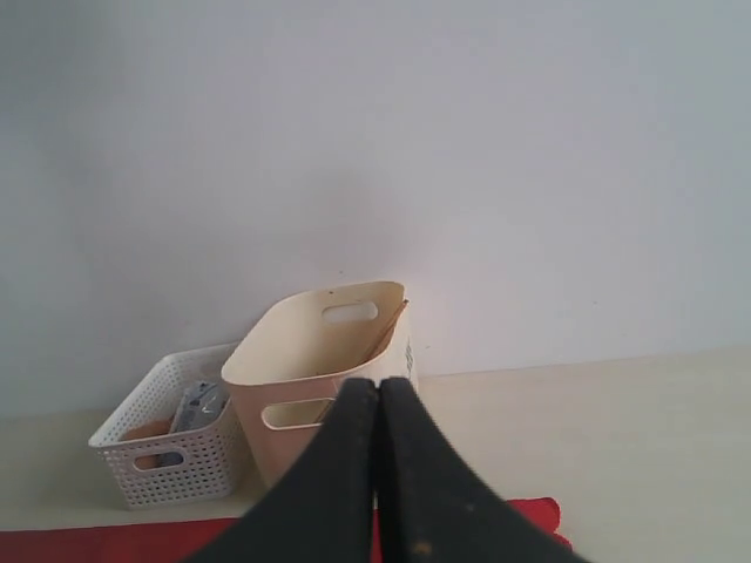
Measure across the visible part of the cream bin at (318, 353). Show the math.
True size ≈ 22.2 cm
Edge pixels: (238, 419), (407, 300)
Apparent size = √((407 - 238)² + (419 - 300)²) = 207 px
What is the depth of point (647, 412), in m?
0.610
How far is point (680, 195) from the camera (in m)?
0.639
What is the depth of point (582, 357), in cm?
72.8
